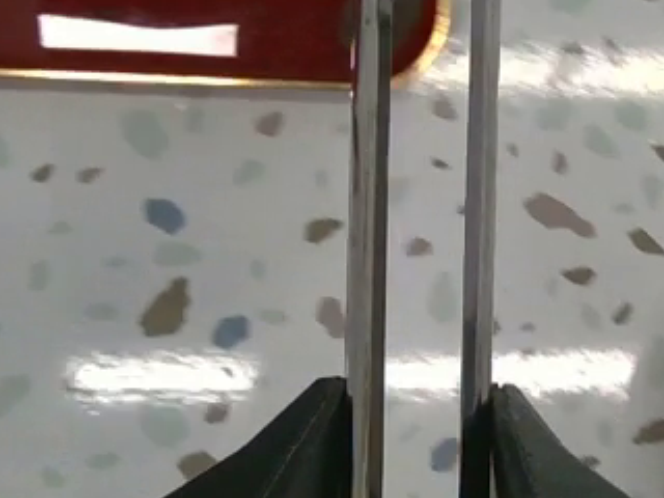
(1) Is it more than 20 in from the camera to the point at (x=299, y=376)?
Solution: no
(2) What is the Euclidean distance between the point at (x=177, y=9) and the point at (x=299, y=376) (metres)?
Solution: roughly 0.146 m
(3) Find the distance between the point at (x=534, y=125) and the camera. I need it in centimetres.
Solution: roughly 31.4 cm
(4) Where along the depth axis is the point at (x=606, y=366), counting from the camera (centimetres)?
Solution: roughly 32.3 cm
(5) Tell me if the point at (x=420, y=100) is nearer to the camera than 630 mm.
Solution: yes
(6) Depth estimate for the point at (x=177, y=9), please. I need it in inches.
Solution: roughly 12.2 in
